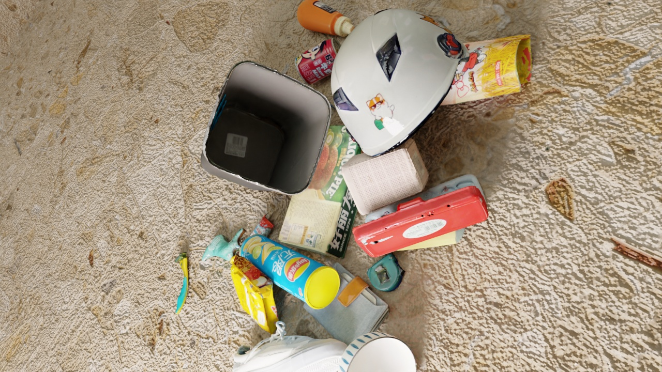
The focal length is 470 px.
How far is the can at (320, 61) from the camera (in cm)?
99.8
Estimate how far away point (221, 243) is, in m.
0.97
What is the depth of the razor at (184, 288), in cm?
101.7
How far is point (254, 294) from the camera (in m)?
0.83
